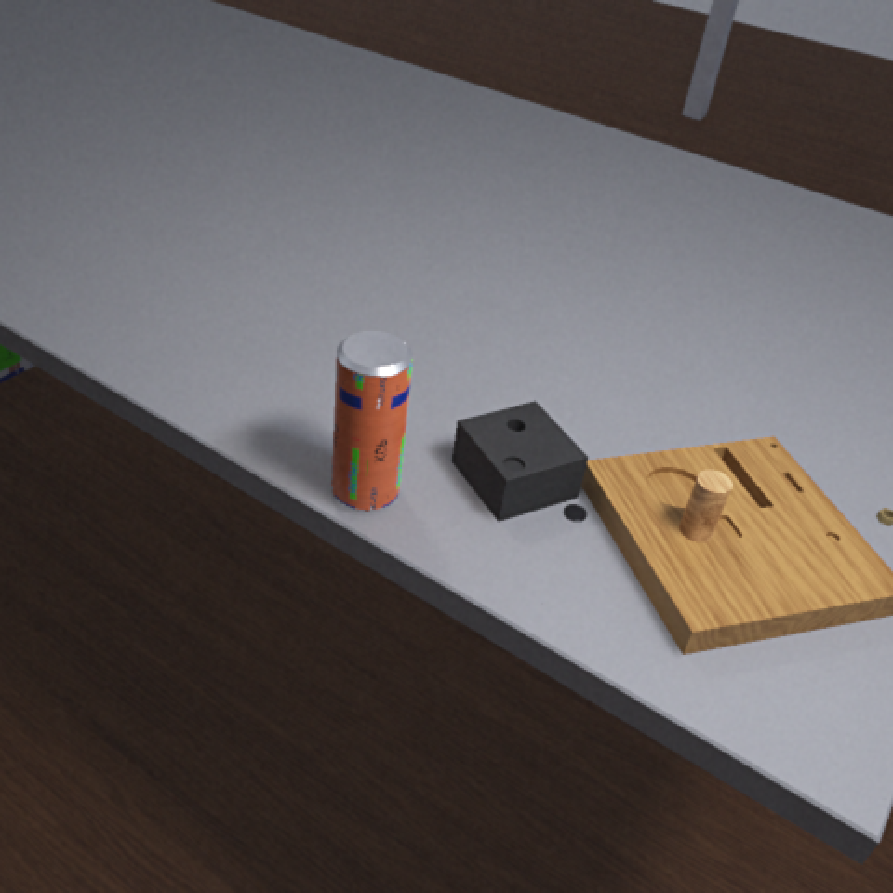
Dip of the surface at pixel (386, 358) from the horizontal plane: 2°
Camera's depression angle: 39°
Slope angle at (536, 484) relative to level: 90°
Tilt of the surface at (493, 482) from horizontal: 89°
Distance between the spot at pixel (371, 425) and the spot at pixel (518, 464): 13 centimeters
